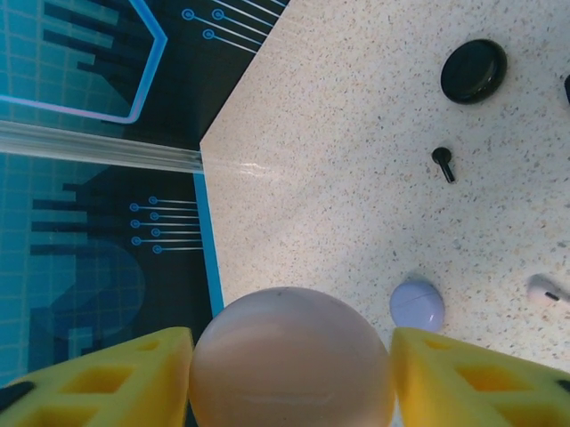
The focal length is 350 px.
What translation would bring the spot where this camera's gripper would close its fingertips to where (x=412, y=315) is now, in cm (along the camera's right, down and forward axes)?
(10.8, 5.1, 20.8)

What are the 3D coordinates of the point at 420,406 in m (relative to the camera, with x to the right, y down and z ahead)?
(0.030, 0.042, 0.076)

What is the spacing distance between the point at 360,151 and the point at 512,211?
169 millimetres

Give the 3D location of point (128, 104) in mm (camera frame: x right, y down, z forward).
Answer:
(-293, -209, 644)

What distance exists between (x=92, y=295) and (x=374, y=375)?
647 mm

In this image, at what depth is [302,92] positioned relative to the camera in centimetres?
47.6

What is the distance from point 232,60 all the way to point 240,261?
1.128ft

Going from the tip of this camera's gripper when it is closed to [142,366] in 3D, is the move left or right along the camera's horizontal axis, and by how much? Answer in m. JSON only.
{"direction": "left", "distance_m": 0.031}

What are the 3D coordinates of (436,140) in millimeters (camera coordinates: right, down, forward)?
(135, -69, 311)

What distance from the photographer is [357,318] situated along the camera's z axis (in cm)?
8.8

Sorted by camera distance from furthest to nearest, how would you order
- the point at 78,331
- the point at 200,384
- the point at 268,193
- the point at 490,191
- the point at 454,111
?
the point at 78,331, the point at 268,193, the point at 454,111, the point at 490,191, the point at 200,384

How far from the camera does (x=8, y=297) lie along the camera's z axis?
543 mm

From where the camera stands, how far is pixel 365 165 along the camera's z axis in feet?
1.241

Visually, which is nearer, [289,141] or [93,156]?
[289,141]

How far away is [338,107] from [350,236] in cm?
15.5

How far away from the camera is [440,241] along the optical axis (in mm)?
304

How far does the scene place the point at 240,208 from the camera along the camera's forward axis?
608 millimetres

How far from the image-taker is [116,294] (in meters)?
0.629

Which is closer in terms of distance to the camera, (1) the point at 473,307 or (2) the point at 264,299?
(2) the point at 264,299

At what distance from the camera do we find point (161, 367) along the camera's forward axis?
74 mm

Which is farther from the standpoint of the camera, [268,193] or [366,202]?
[268,193]

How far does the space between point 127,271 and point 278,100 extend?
42.2cm

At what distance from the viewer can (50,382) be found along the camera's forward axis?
2.56 inches

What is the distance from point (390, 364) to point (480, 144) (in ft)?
0.812

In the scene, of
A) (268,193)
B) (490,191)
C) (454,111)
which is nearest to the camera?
(490,191)

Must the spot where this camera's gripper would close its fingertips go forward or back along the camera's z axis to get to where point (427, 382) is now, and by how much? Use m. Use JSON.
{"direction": "back", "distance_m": 0.021}

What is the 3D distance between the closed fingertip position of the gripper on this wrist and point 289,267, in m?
0.391
